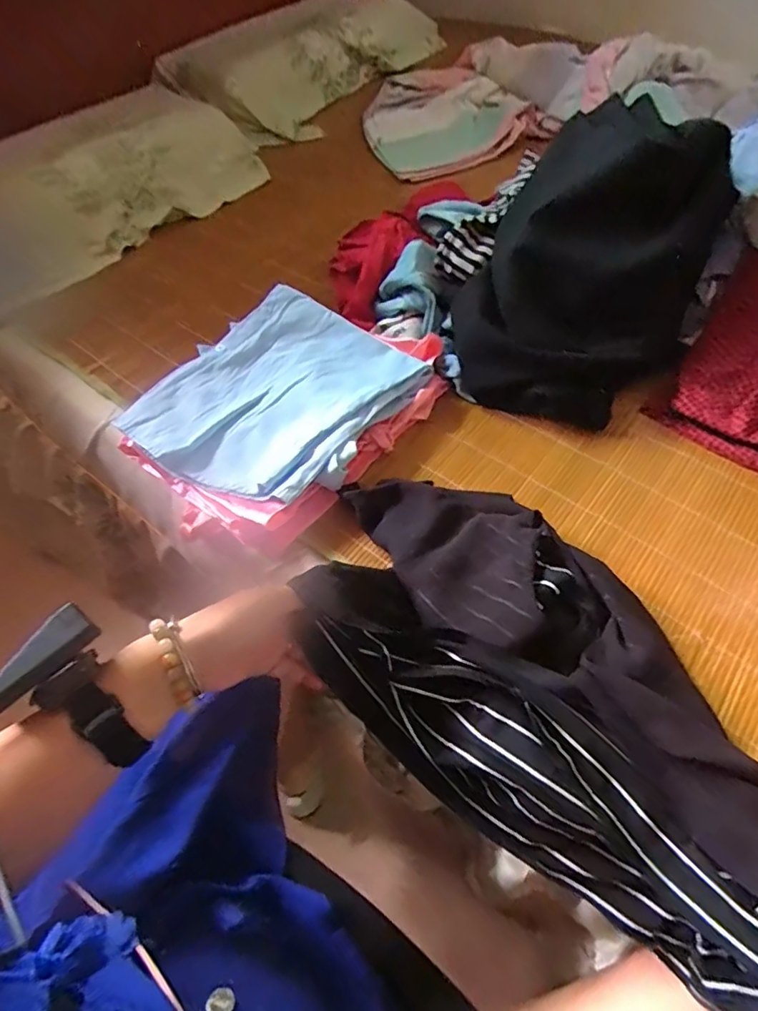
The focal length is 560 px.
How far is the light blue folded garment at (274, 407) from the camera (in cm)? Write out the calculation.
Opposite edges: (329, 309), (184, 481)
True span ~ 24.3 cm
Apparent span = sqrt((329 - 184)**2 + (481 - 309)**2) = 225 px
Distance from the camera = focal length * true span / apparent span = 560 * 24.3 / 225 = 60.5 cm
